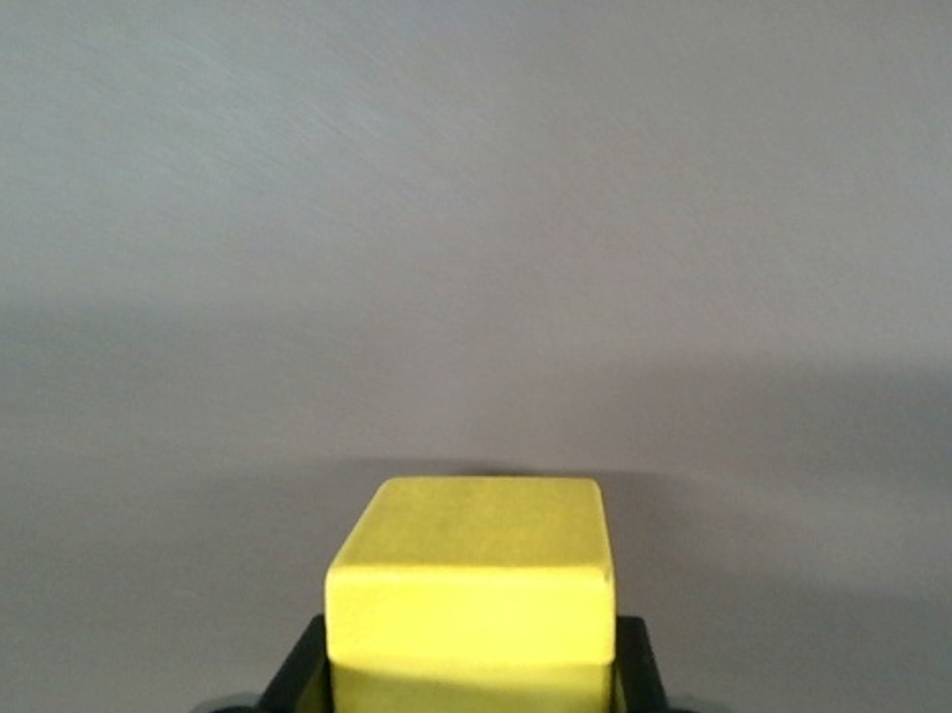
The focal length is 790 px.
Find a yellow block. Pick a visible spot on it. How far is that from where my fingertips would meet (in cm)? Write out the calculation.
Where the fingertips would meet: at (482, 661), depth ≈ 16.4 cm
Yellow block: at (468, 584), depth ≈ 13.3 cm
Ahead = object depth - fingertip depth = 13.3 - 16.4 = -3.1 cm
Right of the fingertips ≈ 0.0 cm
Down from the fingertips ≈ -2.4 cm
Straight-line distance = √(ahead² + right² + down²) = √((-3.1)² + 0.0² + (-2.4)²) = 3.9 cm
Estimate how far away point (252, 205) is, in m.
0.206
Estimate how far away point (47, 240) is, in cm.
21.2
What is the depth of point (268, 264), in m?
0.208
